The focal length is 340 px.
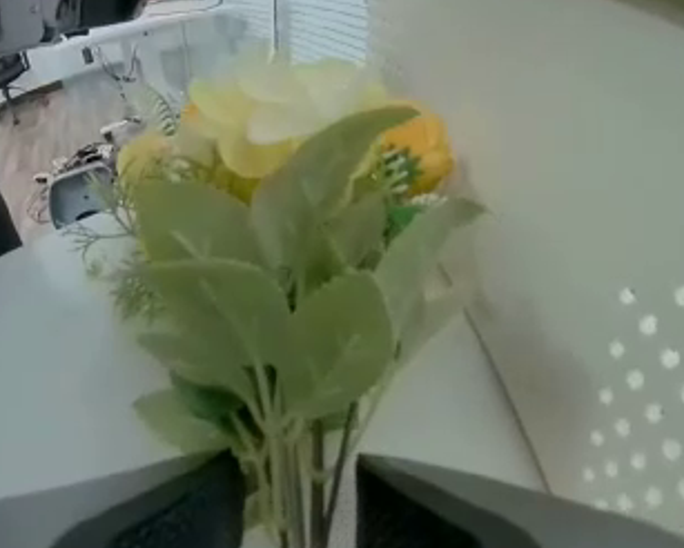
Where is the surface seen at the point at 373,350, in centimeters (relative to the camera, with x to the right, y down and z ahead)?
(0.8, 2.1, 8.8)

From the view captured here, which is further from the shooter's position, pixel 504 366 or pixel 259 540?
pixel 504 366

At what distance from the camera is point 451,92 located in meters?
0.142

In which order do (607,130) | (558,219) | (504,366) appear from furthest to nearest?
(504,366)
(558,219)
(607,130)

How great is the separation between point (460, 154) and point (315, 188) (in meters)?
0.083

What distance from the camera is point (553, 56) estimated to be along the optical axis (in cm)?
8.3

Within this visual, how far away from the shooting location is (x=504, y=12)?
0.314 ft

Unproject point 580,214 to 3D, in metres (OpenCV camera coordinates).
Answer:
(0.070, -0.018, 0.088)

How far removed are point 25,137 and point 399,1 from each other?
3338mm

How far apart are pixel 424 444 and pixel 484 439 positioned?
2.7 cm

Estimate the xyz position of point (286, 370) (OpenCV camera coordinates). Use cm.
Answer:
(-1.6, 2.7, 9.1)

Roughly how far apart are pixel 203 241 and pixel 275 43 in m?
1.070

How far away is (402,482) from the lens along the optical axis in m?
0.078

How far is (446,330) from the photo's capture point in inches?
6.29

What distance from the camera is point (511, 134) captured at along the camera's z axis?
0.111 meters

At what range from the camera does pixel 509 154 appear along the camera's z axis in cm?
11.4

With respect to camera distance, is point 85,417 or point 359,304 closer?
point 359,304

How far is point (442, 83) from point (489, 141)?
46mm

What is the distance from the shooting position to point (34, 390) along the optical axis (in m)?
0.115

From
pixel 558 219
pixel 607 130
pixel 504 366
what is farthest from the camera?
pixel 504 366

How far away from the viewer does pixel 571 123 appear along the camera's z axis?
0.084 m

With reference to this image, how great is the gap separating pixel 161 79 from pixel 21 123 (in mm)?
2582

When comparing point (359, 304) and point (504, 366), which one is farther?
point (504, 366)
